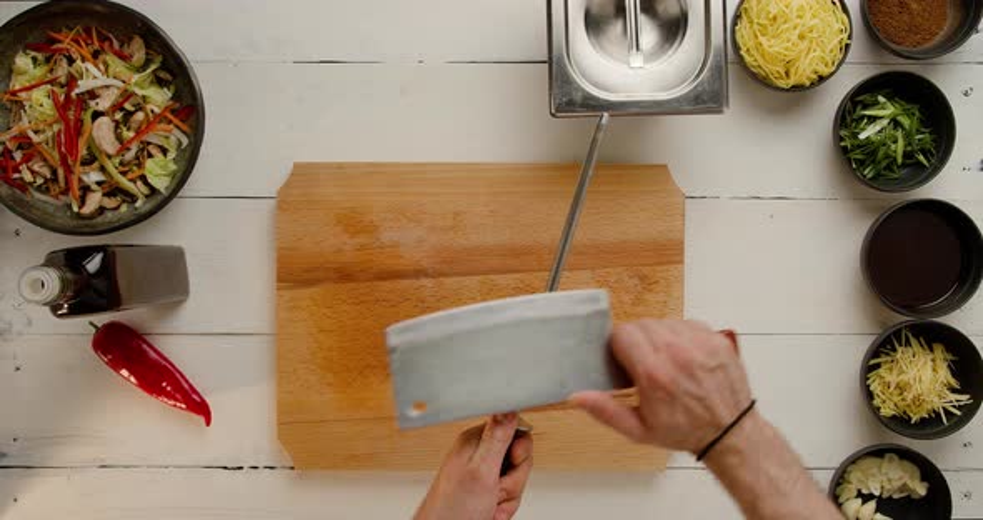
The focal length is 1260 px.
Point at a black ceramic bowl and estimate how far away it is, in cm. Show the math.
Pixel: (932, 120)
Endpoints: (895, 72), (918, 187)
Apparent size = sqrt((918 - 895)^2 + (187 - 72)^2) = 117 px
Real size: about 11.3 cm
Distance = focal length * real size / apparent size = 1260 * 11.3 / 117 = 121.7 cm
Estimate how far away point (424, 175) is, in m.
1.22
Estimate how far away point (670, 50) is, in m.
1.16
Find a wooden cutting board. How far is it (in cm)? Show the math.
Pixel: (440, 267)
Endpoints: (277, 340), (680, 224)
Apparent size = sqrt((680 - 277)^2 + (340 - 224)^2) = 419 px
Real size: about 40.3 cm
Distance = focal length * real size / apparent size = 1260 * 40.3 / 419 = 121.2 cm
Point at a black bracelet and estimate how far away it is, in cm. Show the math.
Pixel: (725, 430)
Endpoints: (697, 460), (757, 400)
Apparent size = sqrt((757 - 697)^2 + (460 - 400)^2) = 85 px
Real size: about 6.8 cm
Distance = focal length * real size / apparent size = 1260 * 6.8 / 85 = 100.8 cm
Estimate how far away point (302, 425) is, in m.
1.22
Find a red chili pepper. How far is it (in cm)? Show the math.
Pixel: (147, 369)
Endpoints: (92, 325), (210, 417)
Apparent size = sqrt((210 - 92)^2 + (417 - 325)^2) = 150 px
Real size: about 14.5 cm
Distance = focal length * real size / apparent size = 1260 * 14.5 / 150 = 121.8 cm
